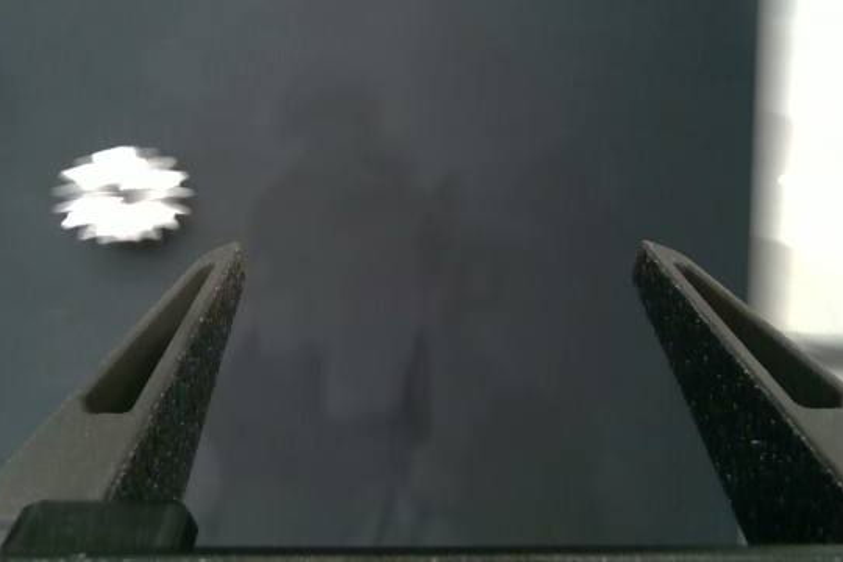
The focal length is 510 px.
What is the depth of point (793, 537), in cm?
7.3
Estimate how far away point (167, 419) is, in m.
0.081
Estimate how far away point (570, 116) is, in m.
0.355
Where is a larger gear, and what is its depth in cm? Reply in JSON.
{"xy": [120, 197], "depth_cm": 27.6}
